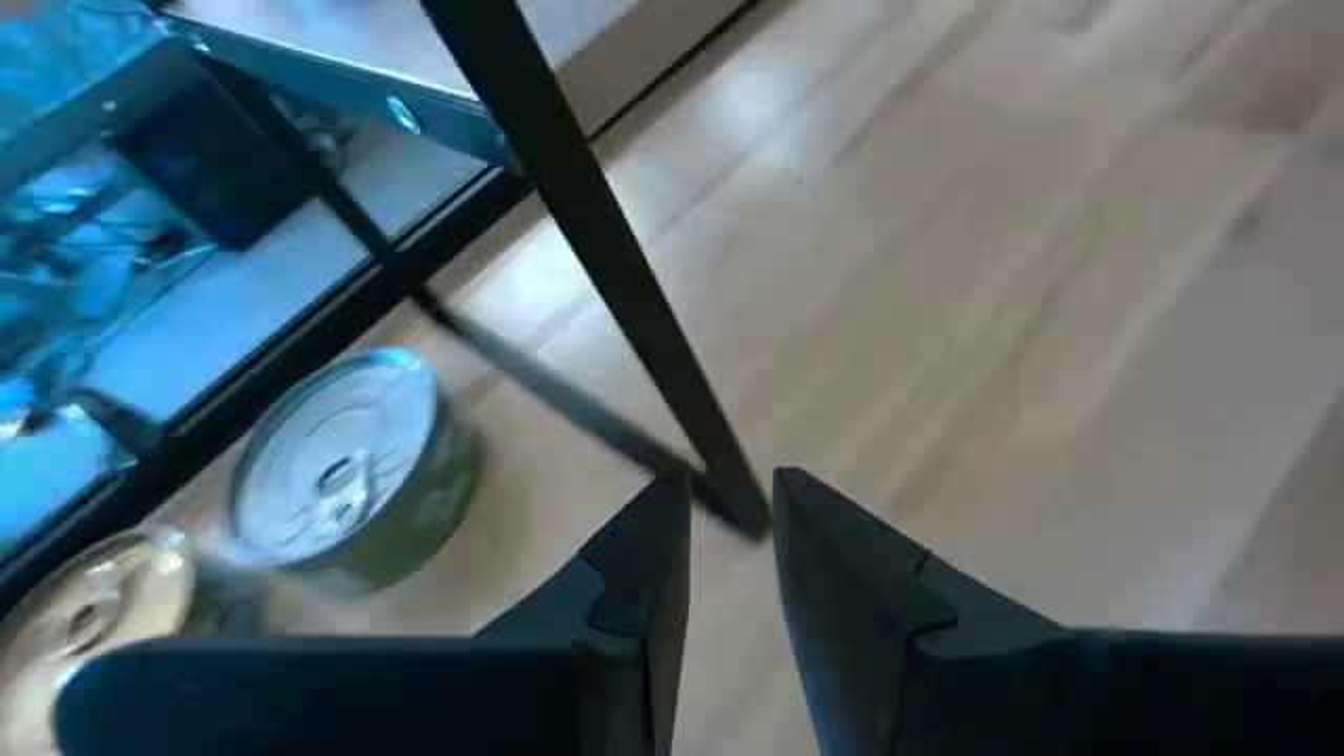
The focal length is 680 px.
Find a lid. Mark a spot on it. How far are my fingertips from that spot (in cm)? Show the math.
Where the fingertips would meet: at (739, 502), depth ≈ 11.0 cm
Lid: at (343, 433), depth ≈ 24.3 cm
Ahead = object depth - fingertip depth = 24.3 - 11.0 = 13.3 cm
Right of the fingertips ≈ -12.9 cm
Down from the fingertips ≈ -0.1 cm
Distance = √(ahead² + right² + down²) = √(13.3² + (-12.9)² + (-0.1)²) = 18.5 cm
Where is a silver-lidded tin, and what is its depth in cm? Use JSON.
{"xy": [358, 473], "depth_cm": 22.8}
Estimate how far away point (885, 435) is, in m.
0.208
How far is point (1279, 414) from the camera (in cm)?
17.5
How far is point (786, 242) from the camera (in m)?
0.274
